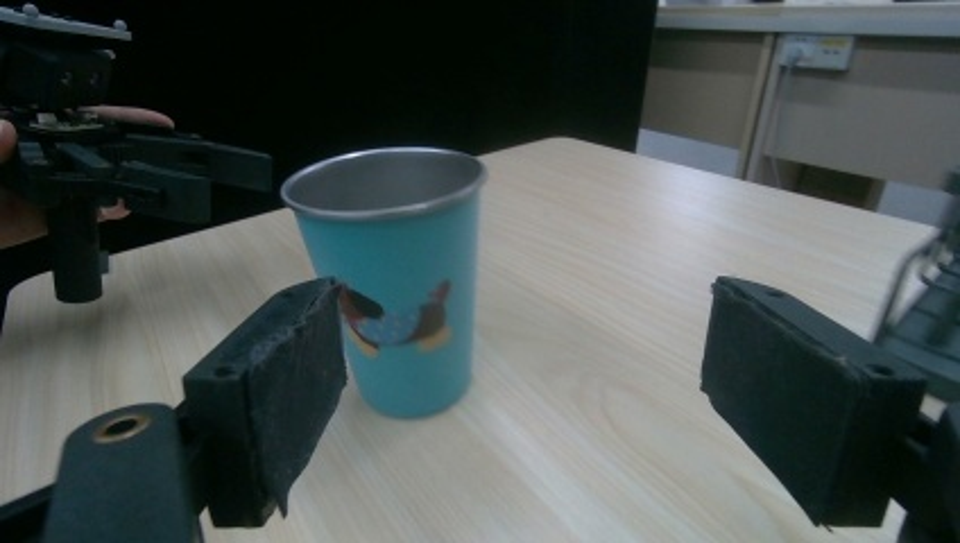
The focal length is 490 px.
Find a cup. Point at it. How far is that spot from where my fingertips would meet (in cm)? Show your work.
Where the fingertips would meet: pixel (518, 300), depth ≈ 11.2 cm
Cup: pixel (397, 277), depth ≈ 19.0 cm
Ahead = object depth − fingertip depth = 19.0 − 11.2 = 7.8 cm
Right of the fingertips ≈ -4.0 cm
Down from the fingertips ≈ -0.4 cm
Total distance = √(ahead² + right² + down²) = √(7.8² + (-4.0)² + (-0.4)²) = 8.8 cm
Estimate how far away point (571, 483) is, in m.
0.204
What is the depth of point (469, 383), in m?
0.258
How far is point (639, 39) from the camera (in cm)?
131.6
